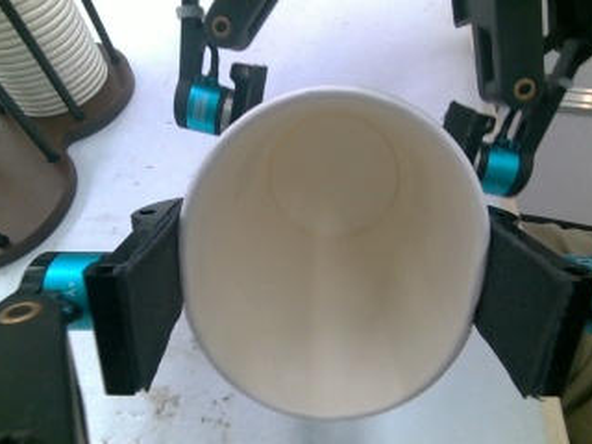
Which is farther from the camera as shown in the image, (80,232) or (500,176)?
(80,232)

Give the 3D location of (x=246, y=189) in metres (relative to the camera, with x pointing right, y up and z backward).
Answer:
(-0.015, 0.010, -0.123)

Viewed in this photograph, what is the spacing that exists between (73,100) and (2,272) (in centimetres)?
12.1

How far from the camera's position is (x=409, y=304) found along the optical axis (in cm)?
10.8

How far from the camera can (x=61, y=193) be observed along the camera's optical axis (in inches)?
9.77

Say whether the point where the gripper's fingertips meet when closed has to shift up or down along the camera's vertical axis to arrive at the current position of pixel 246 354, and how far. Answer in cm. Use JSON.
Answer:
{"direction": "down", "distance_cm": 2.5}

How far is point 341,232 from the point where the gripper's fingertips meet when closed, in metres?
0.048

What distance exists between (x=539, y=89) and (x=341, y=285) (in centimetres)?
7.7

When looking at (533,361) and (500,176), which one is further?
(500,176)

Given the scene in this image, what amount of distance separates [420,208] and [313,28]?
278 millimetres

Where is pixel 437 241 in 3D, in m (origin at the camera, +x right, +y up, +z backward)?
(0.036, -0.005, -0.103)

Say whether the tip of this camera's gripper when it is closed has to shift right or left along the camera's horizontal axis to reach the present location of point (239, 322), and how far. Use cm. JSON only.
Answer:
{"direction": "left", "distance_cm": 2.0}

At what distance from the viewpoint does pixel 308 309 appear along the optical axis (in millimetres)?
121

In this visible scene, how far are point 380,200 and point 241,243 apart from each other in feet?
0.194

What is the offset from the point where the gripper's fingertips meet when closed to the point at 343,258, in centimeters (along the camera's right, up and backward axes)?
(1.1, -0.6, -3.3)

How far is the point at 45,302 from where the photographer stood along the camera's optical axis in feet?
0.224

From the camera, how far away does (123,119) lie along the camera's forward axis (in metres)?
0.295

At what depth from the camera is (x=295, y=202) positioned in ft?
0.510

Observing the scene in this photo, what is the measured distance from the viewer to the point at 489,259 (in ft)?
0.293

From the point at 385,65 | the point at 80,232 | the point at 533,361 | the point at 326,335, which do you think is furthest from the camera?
the point at 385,65

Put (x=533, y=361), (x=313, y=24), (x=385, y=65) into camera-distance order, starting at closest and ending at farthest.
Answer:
(x=533, y=361), (x=385, y=65), (x=313, y=24)

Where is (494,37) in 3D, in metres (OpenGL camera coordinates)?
(0.049, 0.045, -0.100)

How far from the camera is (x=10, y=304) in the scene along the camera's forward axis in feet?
0.221

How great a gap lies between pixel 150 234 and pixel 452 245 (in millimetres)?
69

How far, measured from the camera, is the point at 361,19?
0.347 meters

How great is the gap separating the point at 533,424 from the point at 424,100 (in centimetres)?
21.0
